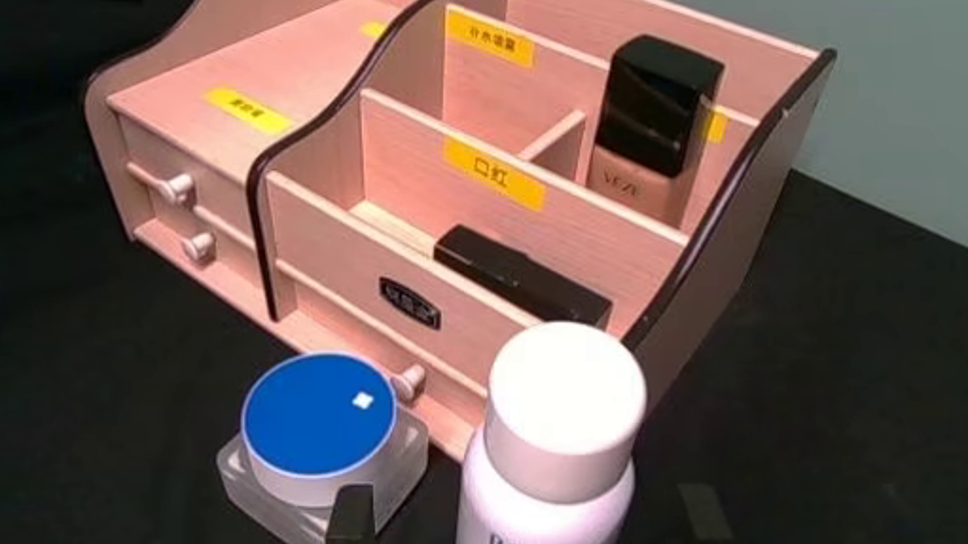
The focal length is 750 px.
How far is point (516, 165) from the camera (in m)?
0.292
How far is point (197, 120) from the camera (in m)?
0.339
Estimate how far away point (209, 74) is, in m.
0.368
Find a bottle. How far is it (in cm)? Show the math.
Pixel: (542, 484)
Edge pixels: (464, 484), (626, 509)
Size in the image = sqrt((626 - 464)^2 + (509 - 484)^2) = 164 px
Actual size ≈ 3.9 cm
Depth = focal length * actual size / size in the image = 750 * 3.9 / 164 = 17.8 cm
